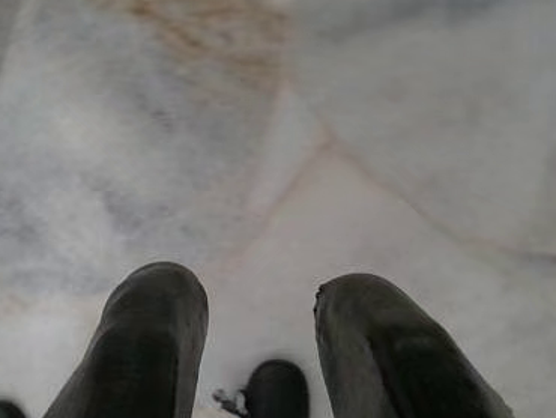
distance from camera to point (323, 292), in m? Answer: About 0.106 m.
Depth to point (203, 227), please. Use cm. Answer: Somewhere near 67.3 cm.
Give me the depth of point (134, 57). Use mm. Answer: Looks like 694 mm.
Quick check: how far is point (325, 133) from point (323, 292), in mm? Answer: That's roughly 587 mm.
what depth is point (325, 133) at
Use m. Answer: Somewhere near 0.683 m.
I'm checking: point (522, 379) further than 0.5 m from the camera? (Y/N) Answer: Y.
